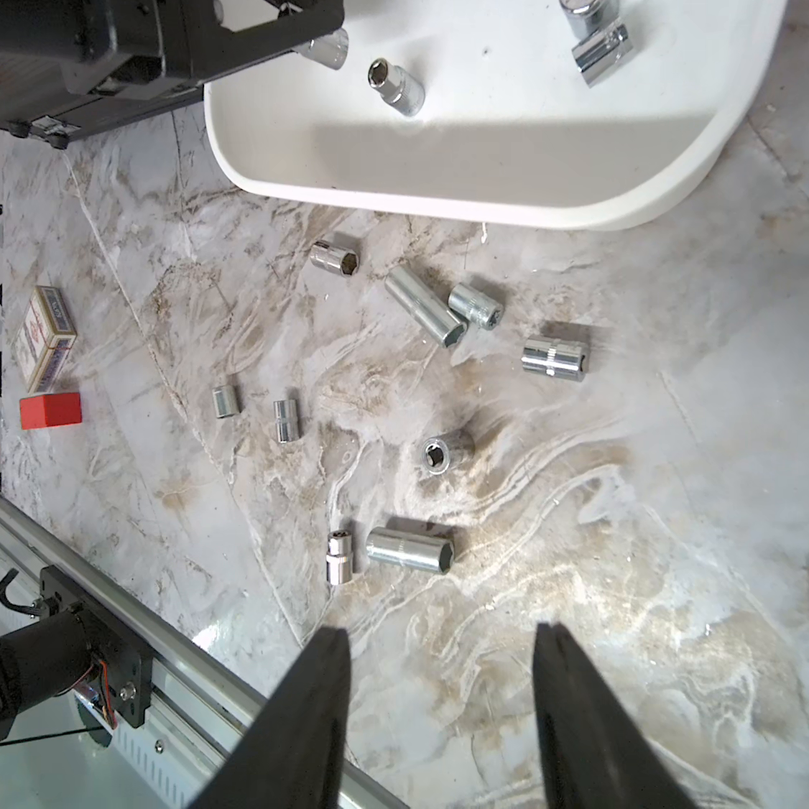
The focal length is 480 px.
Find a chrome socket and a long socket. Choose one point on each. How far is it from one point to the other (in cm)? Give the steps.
Chrome socket: pixel (556, 358), depth ≈ 20.9 cm
Long socket: pixel (407, 286), depth ≈ 24.8 cm
Difference in the image plane ≈ 7.6 cm
Depth difference = 24.8 − 20.9 = 3.9 cm
Straight-line distance = √(difference in the image plane² + depth difference²) = √(7.6² + 3.9²) = 8.5 cm
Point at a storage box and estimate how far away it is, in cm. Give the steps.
Location: (44, 343)
Edges: (27, 389), (62, 295)
Span in pixels = √((62 − 27)² + (389 − 295)²) = 100 px
True span ≈ 9.8 cm
Distance from the camera = focal length × true span ÷ span in pixels = 480 × 9.8 ÷ 100 = 47.0 cm
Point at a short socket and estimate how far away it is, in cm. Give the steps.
Location: (470, 301)
Edges: (450, 294), (500, 319)
Span in pixels = √((500 − 450)² + (319 − 294)²) = 56 px
True span ≈ 2.7 cm
Distance from the camera = focal length × true span ÷ span in pixels = 480 × 2.7 ÷ 56 = 23.1 cm
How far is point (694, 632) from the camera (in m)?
0.198
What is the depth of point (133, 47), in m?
0.143
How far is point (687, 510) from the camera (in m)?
0.197
